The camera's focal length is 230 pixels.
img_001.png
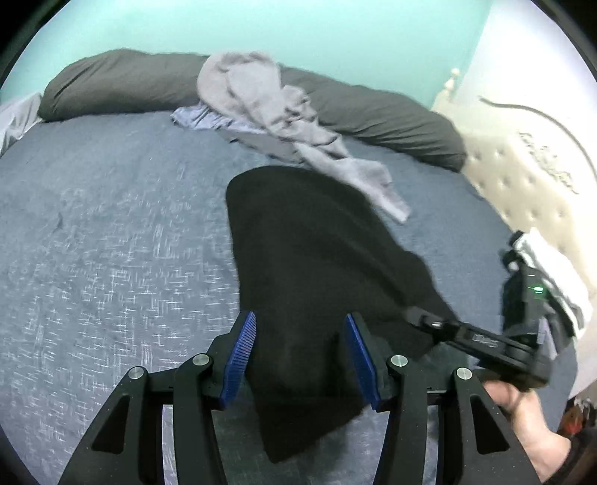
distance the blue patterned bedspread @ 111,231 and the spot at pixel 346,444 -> They're about 0.349 m apart.
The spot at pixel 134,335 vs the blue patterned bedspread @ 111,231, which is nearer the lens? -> The spot at pixel 134,335 sits closer.
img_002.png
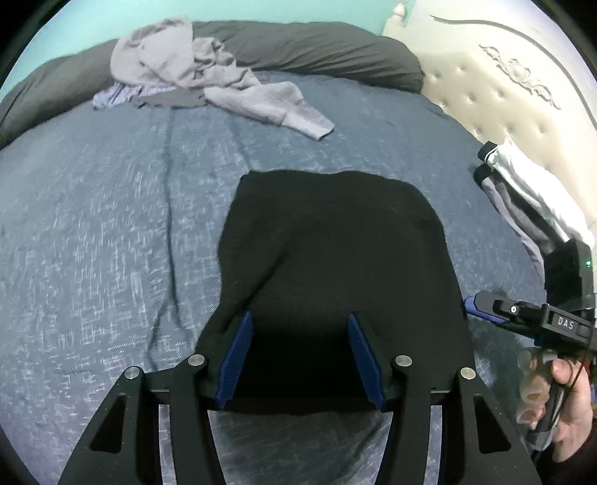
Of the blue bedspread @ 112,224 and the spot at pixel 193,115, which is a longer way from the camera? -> It would be the spot at pixel 193,115.
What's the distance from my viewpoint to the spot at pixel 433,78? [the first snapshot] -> Maybe 0.817 m.
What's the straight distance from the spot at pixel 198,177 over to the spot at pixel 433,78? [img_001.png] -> Roughly 1.312 m in a straight line.
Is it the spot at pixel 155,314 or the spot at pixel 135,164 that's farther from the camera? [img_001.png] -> The spot at pixel 135,164 is the more distant one.
